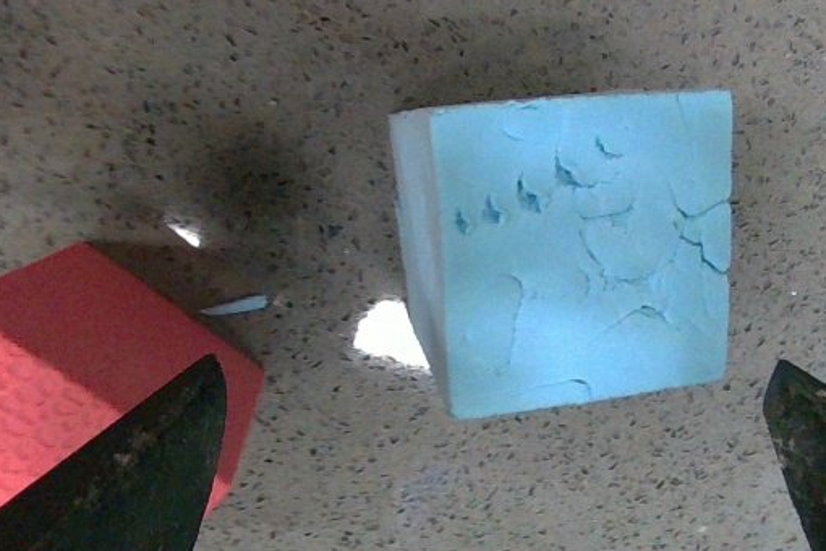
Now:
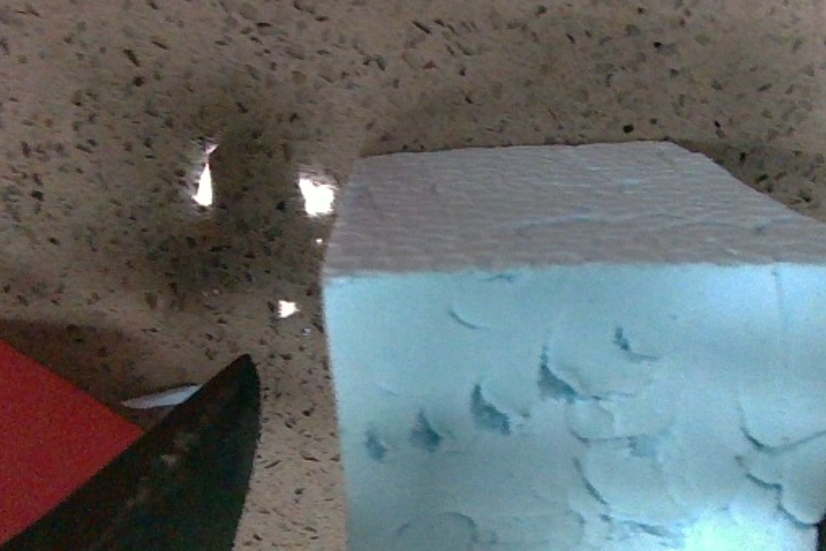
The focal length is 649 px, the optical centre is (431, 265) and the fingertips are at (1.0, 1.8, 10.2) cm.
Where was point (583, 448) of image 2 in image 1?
[584, 224]
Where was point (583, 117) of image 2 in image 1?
[545, 86]
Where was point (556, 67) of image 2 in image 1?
[525, 51]
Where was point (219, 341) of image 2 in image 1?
[280, 257]
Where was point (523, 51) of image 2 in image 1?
[503, 39]
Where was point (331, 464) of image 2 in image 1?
[362, 363]
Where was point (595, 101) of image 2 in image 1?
[552, 74]
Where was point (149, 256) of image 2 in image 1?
[231, 189]
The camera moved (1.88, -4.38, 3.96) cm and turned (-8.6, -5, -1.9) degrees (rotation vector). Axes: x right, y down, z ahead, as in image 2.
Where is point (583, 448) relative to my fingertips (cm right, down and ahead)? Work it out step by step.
Same point in image 1: (584, 224)
Lens distortion: small
With the camera's turn undone = (584, 224) rotated by (8.6, 5, 1.9) degrees = (652, 128)
Parallax in y = 128 - 448 = -320 px
Pixels from centre = 128 - 265 = -137 px
Depth = (focal length · move down - pixels from centre · move ahead) / parallax = (649 · (-4.38) - (-137) · 3.96) / (-320) = (-2842.62 - (-542.52)) / (-320) = -2300.1 / (-320) = 7.2 cm
Right of the camera = (x - centre x) · depth / focal length = (583 - 431) · 7.2 / 649 = 1.7 cm
Down from the camera = (y - centre y) · depth / focal length = (448 - 265) · 7.2 / 649 = 2.0 cm
Offset = (right, down, depth) - fingertips = (1.7, 2.0, 7.2) - (1.0, 1.8, 10.2) = (0.7, 0.2, -3.0) cm
Between the fingers? maybe
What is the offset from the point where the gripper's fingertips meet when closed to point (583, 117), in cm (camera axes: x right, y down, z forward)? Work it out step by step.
Same point in image 1: (545, 86)
Lens distortion: small
With the camera's turn undone = (545, 86) rotated by (8.6, 5, 1.9) degrees = (621, -24)
Parallax in y = -24 - 117 = -141 px
Pixels from centre = -24 - 265 = -289 px
Depth = (focal length · move down - pixels from centre · move ahead) / parallax = (649 · (-4.38) - (-289) · 3.96) / (-141) = (-2842.62 - (-1144.44)) / (-141) = -1698.18 / (-141) = 12.0 cm
Right of the camera = (x - centre x) · depth / focal length = (583 - 431) · 12.0 / 649 = 2.8 cm
Down from the camera = (y - centre y) · depth / focal length = (117 - 265) · 12.0 / 649 = -2.7 cm
Offset = (right, down, depth) - fingertips = (2.8, -2.7, 12.0) - (1.0, 1.8, 10.2) = (1.8, -4.5, 1.8) cm
Between the fingers? no
